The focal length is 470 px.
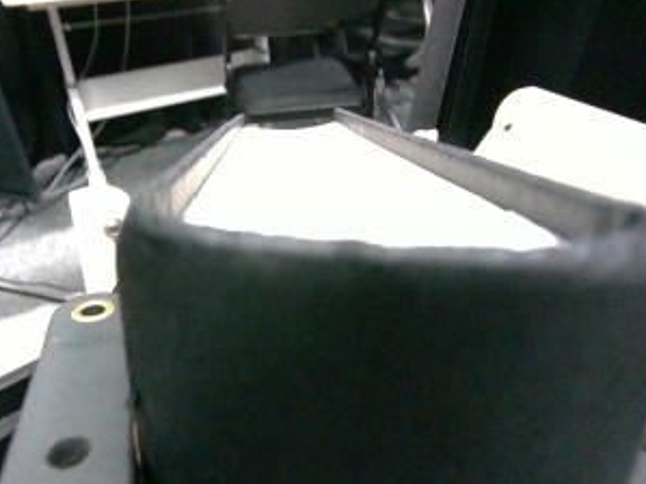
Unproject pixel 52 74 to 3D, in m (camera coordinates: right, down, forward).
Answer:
(-0.951, -0.592, 1.542)

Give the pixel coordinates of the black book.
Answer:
(396, 310)

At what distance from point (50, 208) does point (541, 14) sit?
159.1 centimetres

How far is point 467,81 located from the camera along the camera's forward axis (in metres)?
1.333

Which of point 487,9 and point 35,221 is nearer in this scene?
point 487,9

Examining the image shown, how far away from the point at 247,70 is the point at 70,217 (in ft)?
2.565

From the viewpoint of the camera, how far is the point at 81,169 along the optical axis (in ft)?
5.777

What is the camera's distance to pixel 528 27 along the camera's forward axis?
124.5 cm

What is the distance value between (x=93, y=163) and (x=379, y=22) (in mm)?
1100

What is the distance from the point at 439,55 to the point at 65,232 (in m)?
1.261

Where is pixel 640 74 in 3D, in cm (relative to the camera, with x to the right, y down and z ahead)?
(71.7, -38.2, 115.1)

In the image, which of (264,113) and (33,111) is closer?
(264,113)

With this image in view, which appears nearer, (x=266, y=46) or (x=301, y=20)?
(x=301, y=20)

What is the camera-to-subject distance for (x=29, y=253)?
4.434ft

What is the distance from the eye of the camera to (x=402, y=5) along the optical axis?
1.660m

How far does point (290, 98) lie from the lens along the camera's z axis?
136.1 centimetres

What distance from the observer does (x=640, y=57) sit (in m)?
1.132

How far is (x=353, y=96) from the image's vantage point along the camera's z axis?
140.1 centimetres
